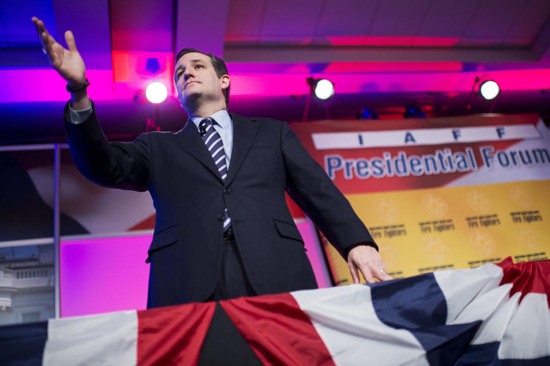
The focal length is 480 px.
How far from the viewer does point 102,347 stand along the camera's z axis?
2.99 feet

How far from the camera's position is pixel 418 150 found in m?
3.96

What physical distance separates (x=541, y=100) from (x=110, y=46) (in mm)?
4078

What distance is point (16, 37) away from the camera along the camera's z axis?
3244 mm

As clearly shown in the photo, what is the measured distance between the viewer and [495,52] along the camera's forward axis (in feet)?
13.5

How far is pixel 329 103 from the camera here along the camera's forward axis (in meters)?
4.27

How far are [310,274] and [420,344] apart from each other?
37 centimetres

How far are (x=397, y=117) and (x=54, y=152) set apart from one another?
298 centimetres

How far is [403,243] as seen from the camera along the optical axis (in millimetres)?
3365

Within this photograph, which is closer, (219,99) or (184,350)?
(184,350)

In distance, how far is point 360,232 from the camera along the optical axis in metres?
1.31

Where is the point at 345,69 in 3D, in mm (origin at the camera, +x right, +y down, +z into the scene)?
(577, -933, 3916)

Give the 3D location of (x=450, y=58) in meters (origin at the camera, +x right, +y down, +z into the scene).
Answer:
(1.48, -1.05, 4.02)

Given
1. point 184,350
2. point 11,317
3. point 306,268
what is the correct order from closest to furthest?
1. point 184,350
2. point 306,268
3. point 11,317

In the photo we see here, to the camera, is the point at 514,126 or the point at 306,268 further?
the point at 514,126

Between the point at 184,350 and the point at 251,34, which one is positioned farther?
the point at 251,34

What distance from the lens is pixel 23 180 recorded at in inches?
144

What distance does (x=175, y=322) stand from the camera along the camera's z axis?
972 mm

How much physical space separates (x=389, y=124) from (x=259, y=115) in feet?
3.79

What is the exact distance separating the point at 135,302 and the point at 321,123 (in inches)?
78.0

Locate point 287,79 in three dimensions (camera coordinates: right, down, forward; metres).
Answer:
(0.10, -0.85, 3.90)

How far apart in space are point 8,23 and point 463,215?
346 centimetres

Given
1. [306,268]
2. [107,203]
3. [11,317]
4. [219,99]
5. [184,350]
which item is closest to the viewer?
[184,350]
